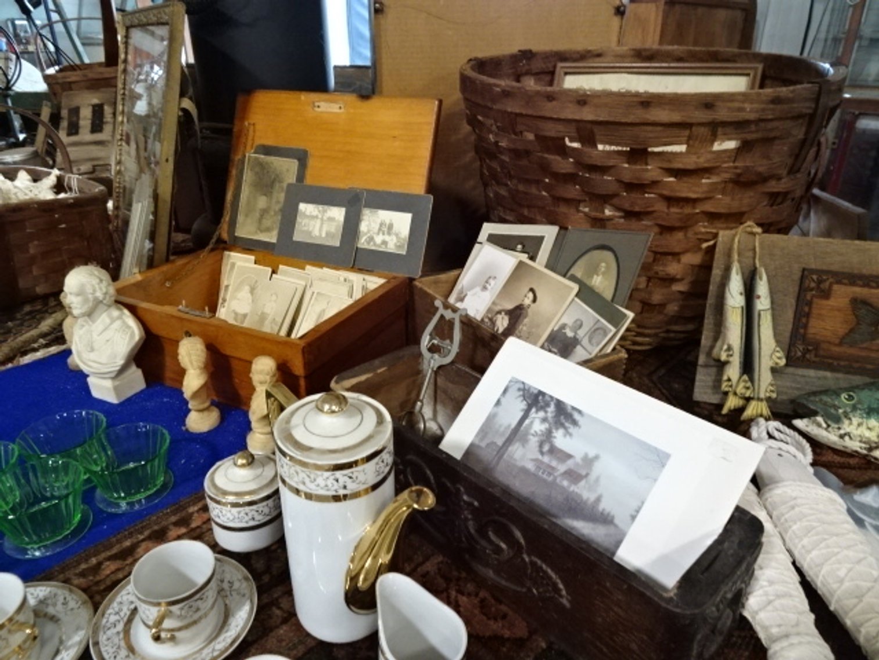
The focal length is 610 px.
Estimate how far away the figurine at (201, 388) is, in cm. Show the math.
Edge pixels: (190, 333), (201, 433)
Real size ~ 12.6 cm
Size in pixels = sqrt((201 - 190)**2 + (433 - 333)**2) = 101 px
Depth = focal length * real size / size in pixels = 610 * 12.6 / 101 = 76.1 cm
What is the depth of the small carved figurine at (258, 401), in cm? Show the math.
Edge pixels: (265, 355), (259, 454)
Real size ~ 11.8 cm
Size in pixels = sqrt((265 - 259)**2 + (454 - 355)**2) = 99 px
Depth = focal length * real size / size in pixels = 610 * 11.8 / 99 = 72.7 cm
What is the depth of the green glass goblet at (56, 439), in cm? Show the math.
Edge pixels: (16, 439), (101, 447)
Real size ~ 9.7 cm
Size in pixels = sqrt((101 - 16)**2 + (447 - 439)**2) = 85 px
Depth = focal length * real size / size in pixels = 610 * 9.7 / 85 = 69.6 cm
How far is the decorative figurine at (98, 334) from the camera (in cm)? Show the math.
Edge pixels: (97, 266), (113, 403)
Real size ~ 18.2 cm
Size in pixels = sqrt((113 - 97)**2 + (403 - 266)**2) = 138 px
Depth = focal length * real size / size in pixels = 610 * 18.2 / 138 = 80.4 cm
